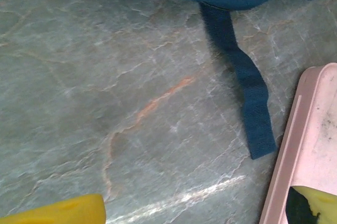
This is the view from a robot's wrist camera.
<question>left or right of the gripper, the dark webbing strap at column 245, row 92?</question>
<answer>right</answer>
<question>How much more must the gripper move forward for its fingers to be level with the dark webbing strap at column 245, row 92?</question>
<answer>roughly 10.9cm</answer>
